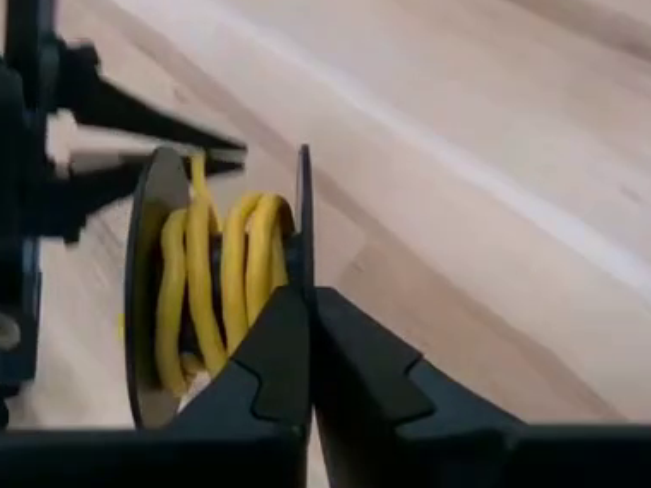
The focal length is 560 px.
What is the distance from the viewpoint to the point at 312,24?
288 millimetres

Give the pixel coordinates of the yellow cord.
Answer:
(213,283)

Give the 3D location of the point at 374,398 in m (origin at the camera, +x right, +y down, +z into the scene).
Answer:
(0.005, 0.018, 0.066)

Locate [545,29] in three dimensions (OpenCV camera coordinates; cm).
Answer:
(9.2, -9.0, 24.3)

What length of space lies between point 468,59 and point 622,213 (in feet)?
0.297

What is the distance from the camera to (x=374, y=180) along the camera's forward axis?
263 millimetres

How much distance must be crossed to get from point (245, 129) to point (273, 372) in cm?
24.0

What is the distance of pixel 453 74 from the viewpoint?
0.838ft

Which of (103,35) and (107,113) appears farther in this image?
(103,35)

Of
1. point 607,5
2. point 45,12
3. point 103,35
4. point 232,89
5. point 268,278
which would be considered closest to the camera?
point 268,278

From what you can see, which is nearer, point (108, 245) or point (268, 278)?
point (268, 278)

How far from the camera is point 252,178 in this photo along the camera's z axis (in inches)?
11.37

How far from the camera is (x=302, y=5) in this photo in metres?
0.292

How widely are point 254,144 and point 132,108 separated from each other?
0.330 ft

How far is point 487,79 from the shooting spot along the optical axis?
0.249 meters

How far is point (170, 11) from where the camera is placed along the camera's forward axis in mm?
330

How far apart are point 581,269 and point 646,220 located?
0.028 meters

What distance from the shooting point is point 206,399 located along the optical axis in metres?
0.063
